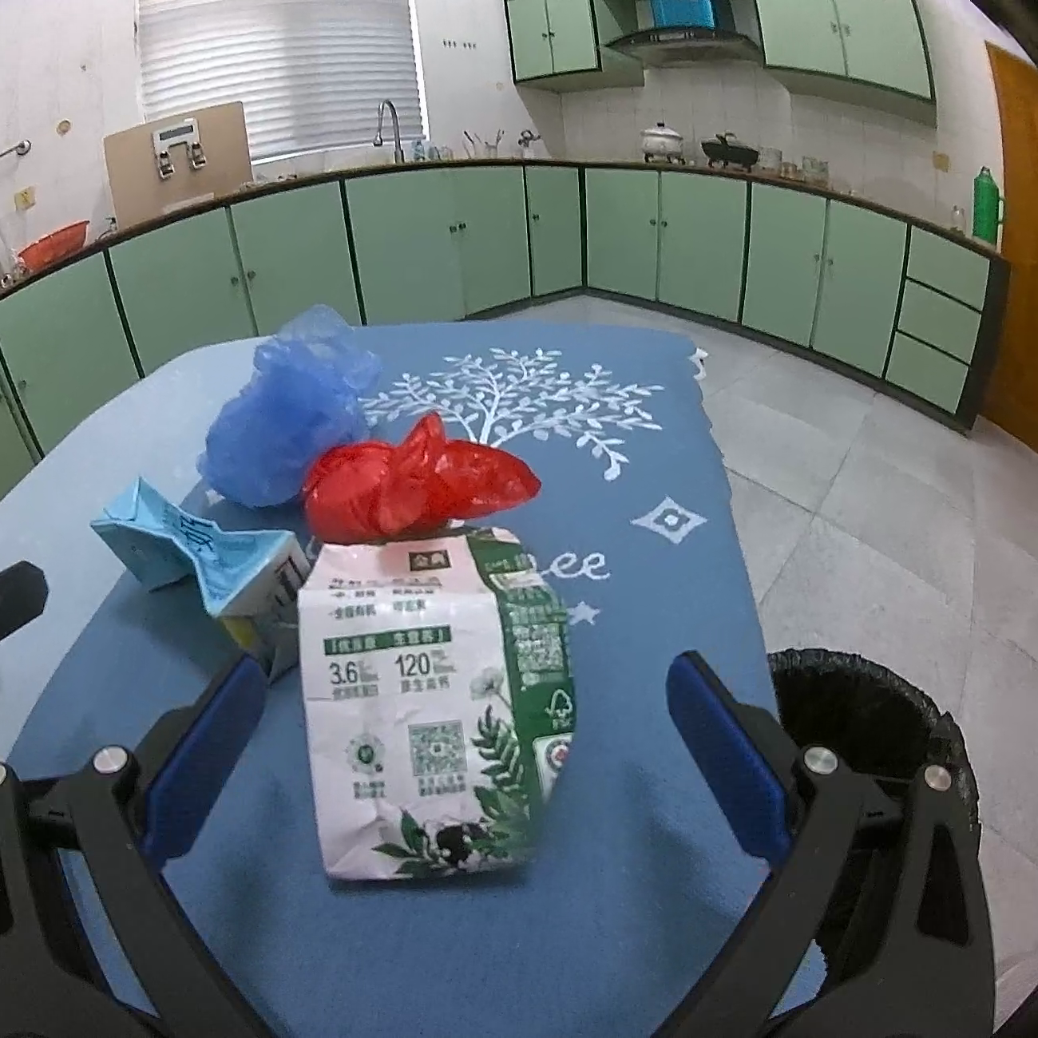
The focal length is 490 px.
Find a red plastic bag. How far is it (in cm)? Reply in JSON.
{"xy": [417, 488], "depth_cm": 16.4}
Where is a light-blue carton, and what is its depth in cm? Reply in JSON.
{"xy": [201, 560], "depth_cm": 14.4}
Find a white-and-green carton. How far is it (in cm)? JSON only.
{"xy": [433, 719], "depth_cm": 11.3}
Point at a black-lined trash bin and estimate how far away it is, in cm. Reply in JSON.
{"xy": [863, 719], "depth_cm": 32.5}
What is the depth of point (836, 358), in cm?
153.5
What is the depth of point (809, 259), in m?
1.414
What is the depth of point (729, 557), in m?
0.182
